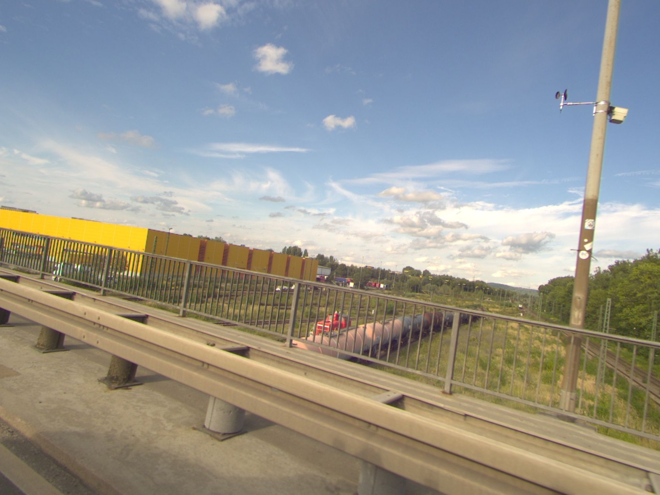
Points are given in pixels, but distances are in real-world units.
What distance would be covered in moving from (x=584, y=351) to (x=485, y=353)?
64.7 metres

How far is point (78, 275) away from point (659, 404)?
186ft

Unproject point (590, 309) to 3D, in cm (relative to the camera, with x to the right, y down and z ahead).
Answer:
(284, 66, 426)

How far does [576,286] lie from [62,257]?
10.4 meters

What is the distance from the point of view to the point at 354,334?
40790mm

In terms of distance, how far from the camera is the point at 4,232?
11312 mm

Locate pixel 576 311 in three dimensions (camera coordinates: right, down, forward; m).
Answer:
(2.74, 0.68, 4.35)

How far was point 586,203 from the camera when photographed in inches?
172

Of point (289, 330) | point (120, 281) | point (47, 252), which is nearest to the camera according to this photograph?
point (120, 281)

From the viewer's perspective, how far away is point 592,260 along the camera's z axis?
4.29m

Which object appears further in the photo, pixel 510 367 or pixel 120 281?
pixel 510 367

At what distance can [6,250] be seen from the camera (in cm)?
1114

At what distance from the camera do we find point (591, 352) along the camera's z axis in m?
3.96

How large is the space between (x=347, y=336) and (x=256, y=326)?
2663 cm

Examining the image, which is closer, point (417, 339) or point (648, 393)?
point (648, 393)

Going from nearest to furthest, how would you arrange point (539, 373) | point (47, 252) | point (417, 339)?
point (47, 252), point (539, 373), point (417, 339)

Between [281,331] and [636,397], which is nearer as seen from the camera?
[636,397]

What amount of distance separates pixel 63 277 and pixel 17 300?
5.83 meters

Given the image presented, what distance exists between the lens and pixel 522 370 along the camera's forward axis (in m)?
50.8

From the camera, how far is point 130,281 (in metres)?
8.37

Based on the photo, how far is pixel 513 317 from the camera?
4.43 metres

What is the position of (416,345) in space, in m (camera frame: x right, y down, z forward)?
(13.59, 14.76, 62.37)

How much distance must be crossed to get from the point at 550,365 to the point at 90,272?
59.5 meters
